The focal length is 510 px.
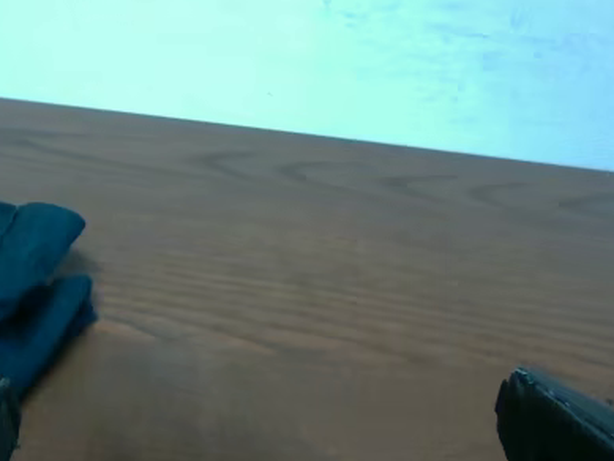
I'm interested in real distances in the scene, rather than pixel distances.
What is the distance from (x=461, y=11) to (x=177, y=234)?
1.268 feet

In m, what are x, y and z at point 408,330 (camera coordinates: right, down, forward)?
(0.069, 0.069, 0.366)

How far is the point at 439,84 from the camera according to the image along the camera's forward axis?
0.596 metres

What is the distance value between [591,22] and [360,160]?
286 mm

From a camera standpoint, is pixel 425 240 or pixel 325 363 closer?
pixel 325 363

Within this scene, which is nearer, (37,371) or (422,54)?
(37,371)

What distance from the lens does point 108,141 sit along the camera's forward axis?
0.516 meters

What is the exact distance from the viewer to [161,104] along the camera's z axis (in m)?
0.581

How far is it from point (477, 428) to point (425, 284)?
12.8 cm

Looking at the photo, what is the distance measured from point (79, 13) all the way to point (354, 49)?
299 millimetres

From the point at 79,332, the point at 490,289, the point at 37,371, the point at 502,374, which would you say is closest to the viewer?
the point at 37,371

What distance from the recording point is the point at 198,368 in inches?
11.88

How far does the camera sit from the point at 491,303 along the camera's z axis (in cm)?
40.8

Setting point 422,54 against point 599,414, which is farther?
point 422,54

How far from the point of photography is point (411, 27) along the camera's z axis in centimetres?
55.8

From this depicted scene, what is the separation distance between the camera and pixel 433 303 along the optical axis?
39.5cm

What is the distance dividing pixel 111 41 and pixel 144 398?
41.6cm

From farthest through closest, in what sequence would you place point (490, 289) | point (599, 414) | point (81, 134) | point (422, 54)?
1. point (422, 54)
2. point (81, 134)
3. point (490, 289)
4. point (599, 414)

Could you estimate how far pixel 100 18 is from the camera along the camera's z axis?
0.524 meters

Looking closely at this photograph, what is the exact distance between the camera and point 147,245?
38.7 cm

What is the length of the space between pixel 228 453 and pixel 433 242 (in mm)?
275

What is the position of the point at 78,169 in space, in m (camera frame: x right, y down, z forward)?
(-0.215, -0.057, 0.461)

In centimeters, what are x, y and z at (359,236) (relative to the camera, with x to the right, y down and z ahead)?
(4.4, 0.5, 45.2)
